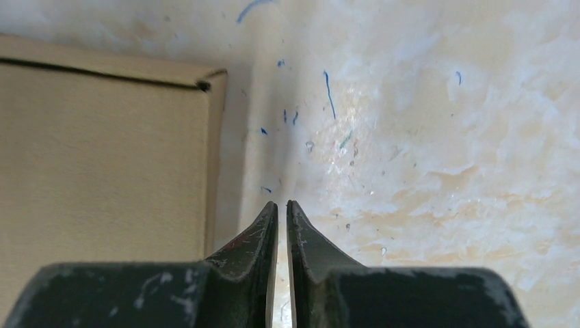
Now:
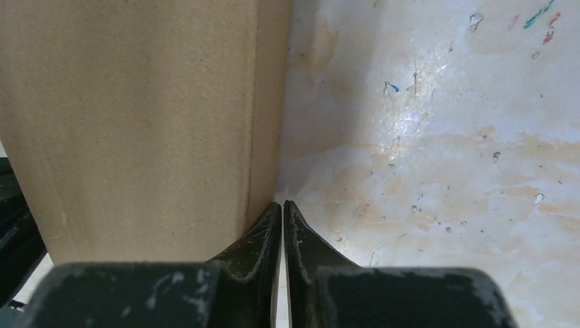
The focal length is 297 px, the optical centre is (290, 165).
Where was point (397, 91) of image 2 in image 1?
[270, 192]
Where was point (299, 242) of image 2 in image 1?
on the gripper
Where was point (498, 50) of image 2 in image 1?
[328, 162]
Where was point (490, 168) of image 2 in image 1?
[346, 235]
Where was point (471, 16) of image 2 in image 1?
[306, 143]
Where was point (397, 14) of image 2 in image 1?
[258, 145]
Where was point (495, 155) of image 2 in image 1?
[347, 226]
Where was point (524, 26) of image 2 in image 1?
[340, 147]
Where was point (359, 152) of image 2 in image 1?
hidden
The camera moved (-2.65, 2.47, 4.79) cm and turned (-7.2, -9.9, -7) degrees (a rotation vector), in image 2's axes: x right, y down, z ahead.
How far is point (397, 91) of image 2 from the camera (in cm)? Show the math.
Same point in image 1: (270, 192)
Lens distortion: small
With the camera's turn undone = (270, 192) rotated by (7.2, 9.9, 7) degrees = (321, 155)
Disparity in x = 321 − 397 = -76 px
Pixels from centre = 321 − 290 = 31 px
Depth = (focal length × move right − pixels from centre × move ahead) ÷ disparity = (297 × (-2.65) − 31 × 4.79) ÷ (-76) = (-787.05 − 148.49) ÷ (-76) = -935.54 ÷ (-76) = 12.3 cm
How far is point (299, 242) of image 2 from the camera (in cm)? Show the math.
Same point in image 1: it moves with the camera, so can't triangulate
Depth ≈ 9.1 cm
